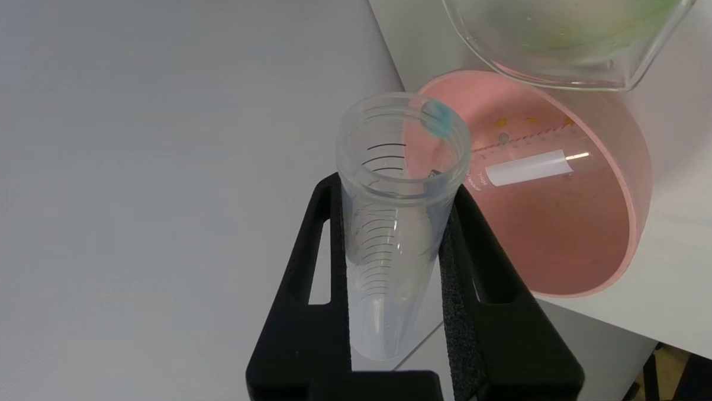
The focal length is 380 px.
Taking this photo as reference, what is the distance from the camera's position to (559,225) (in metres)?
0.256

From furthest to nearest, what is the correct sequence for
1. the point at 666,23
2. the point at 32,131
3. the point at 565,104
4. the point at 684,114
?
the point at 32,131
the point at 684,114
the point at 565,104
the point at 666,23

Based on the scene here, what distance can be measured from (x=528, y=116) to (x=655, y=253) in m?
0.123

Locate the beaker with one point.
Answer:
[562,36]

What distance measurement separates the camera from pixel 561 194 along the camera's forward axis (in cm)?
26.2

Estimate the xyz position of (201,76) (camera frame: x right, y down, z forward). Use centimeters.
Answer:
(-10.6, -8.6, 26.2)

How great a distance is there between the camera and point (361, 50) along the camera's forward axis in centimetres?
32.2

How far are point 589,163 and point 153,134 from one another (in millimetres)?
281

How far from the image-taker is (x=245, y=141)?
28.3cm

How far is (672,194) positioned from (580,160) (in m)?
0.064

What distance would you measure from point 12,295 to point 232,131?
0.545 ft

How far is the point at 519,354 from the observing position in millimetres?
66

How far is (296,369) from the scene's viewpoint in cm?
6.6

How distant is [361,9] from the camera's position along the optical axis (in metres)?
0.318

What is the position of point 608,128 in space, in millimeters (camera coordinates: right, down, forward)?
(107, -30, 161)

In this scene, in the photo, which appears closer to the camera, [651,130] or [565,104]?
[565,104]

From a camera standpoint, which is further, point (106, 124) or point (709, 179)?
point (106, 124)

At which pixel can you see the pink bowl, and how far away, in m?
(573,243), 0.239 m

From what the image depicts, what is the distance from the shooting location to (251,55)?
278 millimetres
